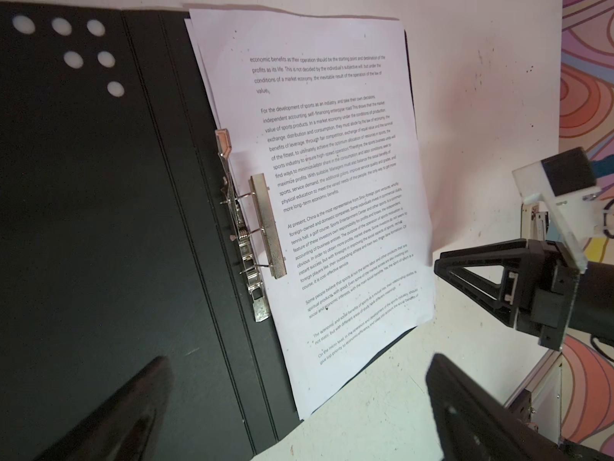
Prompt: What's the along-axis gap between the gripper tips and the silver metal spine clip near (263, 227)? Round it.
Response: 10 cm

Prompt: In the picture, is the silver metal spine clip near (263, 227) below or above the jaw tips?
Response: Above

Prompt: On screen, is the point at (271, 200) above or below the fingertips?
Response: Above

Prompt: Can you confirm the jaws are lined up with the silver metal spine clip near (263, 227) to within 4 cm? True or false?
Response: True

